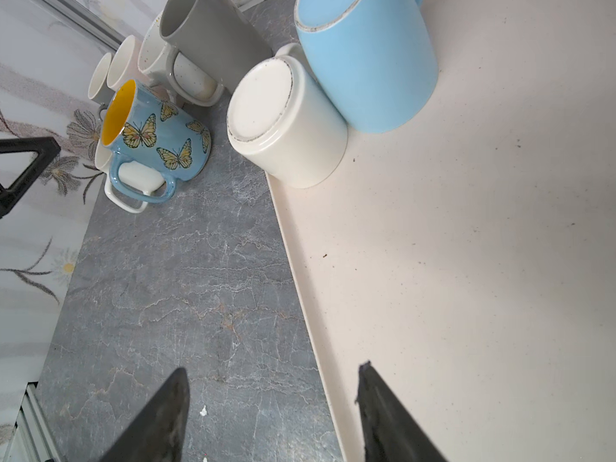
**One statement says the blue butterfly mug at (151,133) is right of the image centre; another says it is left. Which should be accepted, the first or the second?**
The second.

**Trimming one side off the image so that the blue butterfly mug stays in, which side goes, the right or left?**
Right.

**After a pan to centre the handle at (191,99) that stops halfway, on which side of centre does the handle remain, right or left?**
Left.

